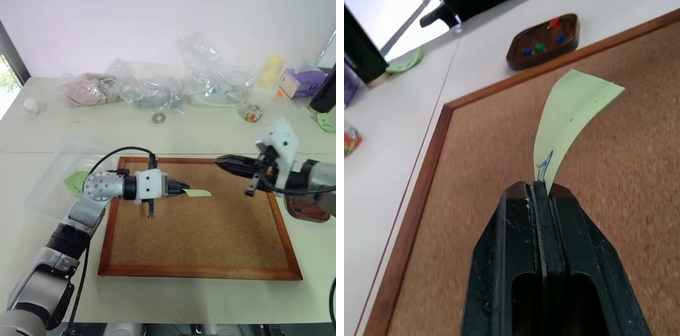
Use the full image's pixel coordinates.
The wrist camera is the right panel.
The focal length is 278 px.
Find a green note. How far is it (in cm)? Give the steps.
Pixel: (570, 122)
Opposite edges: (533, 164), (596, 77)
Apparent size = √((596 − 533)² + (164 − 77)²) = 107 px
Real size ≈ 3.7 cm
Depth = focal length × real size / apparent size = 278 × 3.7 / 107 = 9.6 cm
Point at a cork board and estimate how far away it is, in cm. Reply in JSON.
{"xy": [648, 210], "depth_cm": 14.4}
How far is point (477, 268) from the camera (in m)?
0.061
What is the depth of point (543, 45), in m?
0.331
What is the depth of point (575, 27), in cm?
32.2
